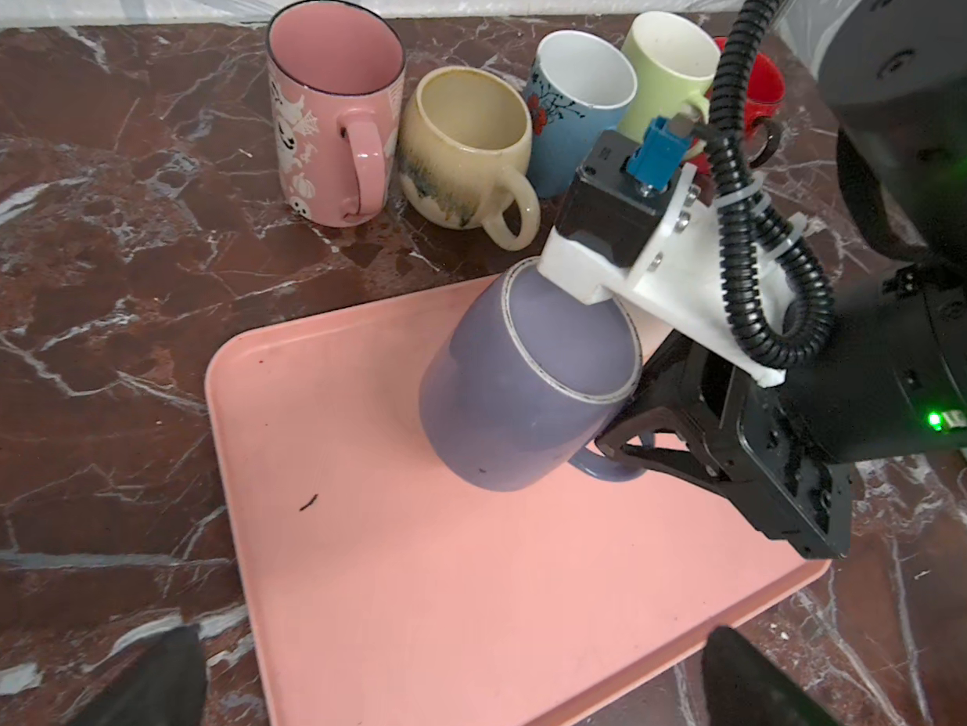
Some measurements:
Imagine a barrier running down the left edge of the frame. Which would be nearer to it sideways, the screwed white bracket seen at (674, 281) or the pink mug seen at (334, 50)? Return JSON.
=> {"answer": "the pink mug"}
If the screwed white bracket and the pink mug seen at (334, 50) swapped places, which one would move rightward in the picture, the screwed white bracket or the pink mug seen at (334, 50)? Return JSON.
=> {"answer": "the pink mug"}
